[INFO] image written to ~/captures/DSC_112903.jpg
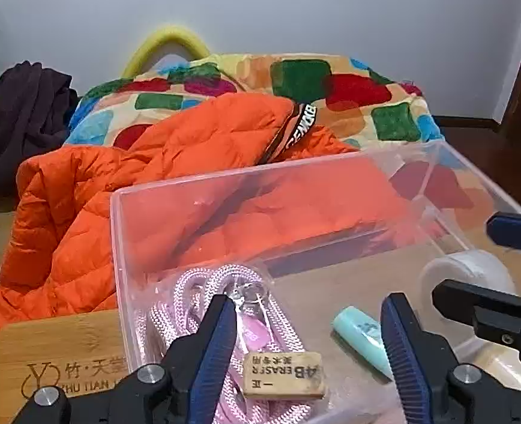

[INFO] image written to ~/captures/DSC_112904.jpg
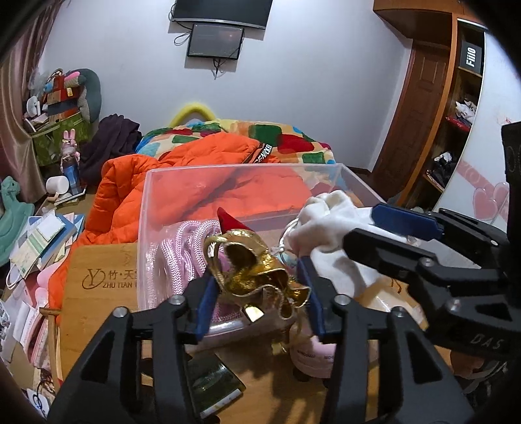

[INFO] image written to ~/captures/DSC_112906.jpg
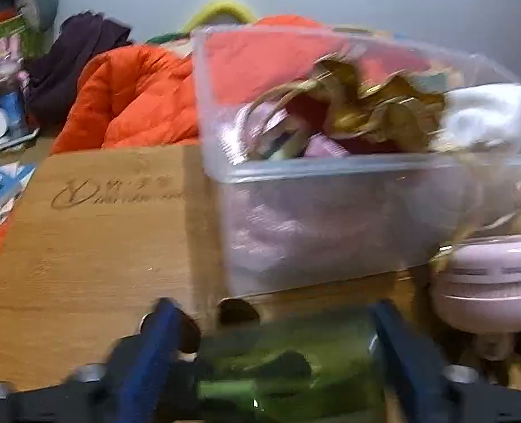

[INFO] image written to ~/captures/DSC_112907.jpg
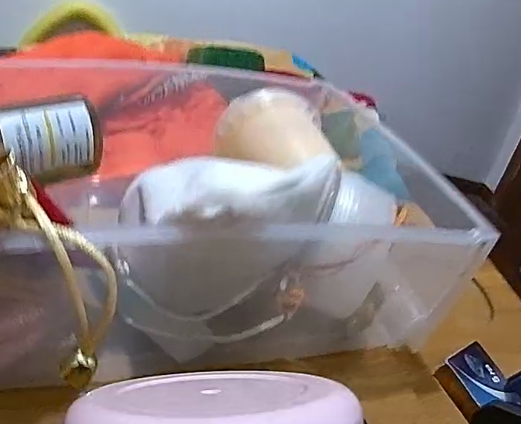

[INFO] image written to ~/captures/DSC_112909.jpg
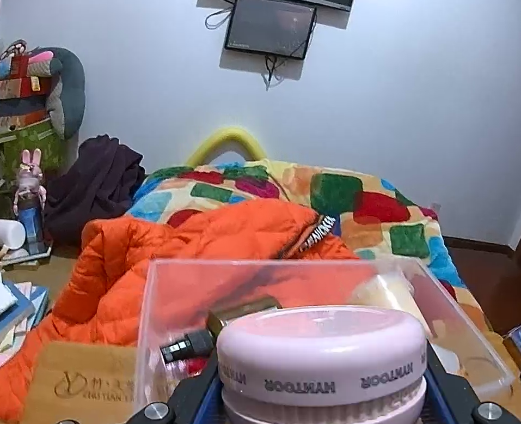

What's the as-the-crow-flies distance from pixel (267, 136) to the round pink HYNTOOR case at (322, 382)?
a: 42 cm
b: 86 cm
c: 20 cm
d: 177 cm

d: 177 cm

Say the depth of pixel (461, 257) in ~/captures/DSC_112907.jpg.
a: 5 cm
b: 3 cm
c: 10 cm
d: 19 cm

d: 19 cm

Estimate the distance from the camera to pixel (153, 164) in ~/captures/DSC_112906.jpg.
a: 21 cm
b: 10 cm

a: 21 cm

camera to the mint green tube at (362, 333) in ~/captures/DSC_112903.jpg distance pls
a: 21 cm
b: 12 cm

a: 21 cm

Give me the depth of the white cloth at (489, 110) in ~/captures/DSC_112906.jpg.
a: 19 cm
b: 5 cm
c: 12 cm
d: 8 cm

c: 12 cm

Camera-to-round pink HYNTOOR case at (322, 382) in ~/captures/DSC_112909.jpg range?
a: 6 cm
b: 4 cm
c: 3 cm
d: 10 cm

a: 6 cm

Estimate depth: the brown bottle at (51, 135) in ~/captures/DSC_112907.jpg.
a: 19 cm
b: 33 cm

a: 19 cm

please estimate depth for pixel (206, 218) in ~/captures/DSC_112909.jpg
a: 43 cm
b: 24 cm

a: 43 cm

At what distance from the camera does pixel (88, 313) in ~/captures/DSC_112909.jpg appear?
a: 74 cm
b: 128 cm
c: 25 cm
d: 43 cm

d: 43 cm

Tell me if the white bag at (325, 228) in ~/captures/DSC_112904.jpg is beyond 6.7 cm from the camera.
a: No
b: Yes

b: Yes

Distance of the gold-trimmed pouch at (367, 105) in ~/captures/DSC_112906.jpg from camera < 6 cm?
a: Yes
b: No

b: No

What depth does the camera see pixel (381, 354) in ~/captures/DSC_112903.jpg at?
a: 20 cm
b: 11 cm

a: 20 cm

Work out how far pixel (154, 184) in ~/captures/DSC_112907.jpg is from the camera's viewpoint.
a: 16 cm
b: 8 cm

a: 16 cm

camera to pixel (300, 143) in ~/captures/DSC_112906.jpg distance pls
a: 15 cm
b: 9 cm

a: 15 cm

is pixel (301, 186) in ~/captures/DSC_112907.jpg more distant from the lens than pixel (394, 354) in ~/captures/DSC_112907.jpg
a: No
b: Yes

a: No

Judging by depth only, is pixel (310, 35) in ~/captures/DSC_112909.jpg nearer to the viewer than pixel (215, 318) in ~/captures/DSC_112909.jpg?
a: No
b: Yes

a: No

